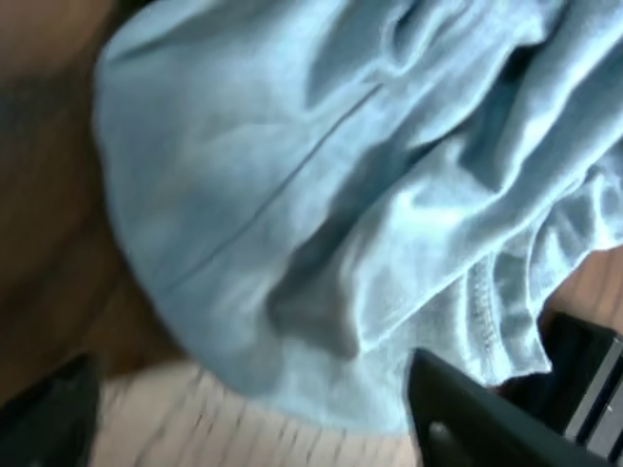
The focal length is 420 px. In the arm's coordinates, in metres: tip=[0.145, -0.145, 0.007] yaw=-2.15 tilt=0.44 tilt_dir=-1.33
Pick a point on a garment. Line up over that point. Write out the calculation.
Garment: at (360, 195)
Where the gripper would land: (227, 353)
Error right in the image ≈ 0.037 m
Error up in the image ≈ 0.042 m
Image right, in the arm's axes = (cos(yaw), sin(yaw)) = (cos(-2.15), sin(-2.15)) = (-0.547, -0.837)
Image up, in the arm's axes = (-sin(yaw), cos(yaw)) = (0.837, -0.547)
Move = error right × image right + error up × image up = 0.037 × (-0.547, -0.837) + 0.042 × (0.837, -0.547) = (0.015, -0.054) m
New position = tip + move = (0.145, -0.145) + (0.015, -0.054) = (0.160, -0.199) m
Distance to move = √(0.015² + (-0.054)²) = 0.056 m
Already lined up (within 0.02 m)? 0.056 ≥ 0.02, so no
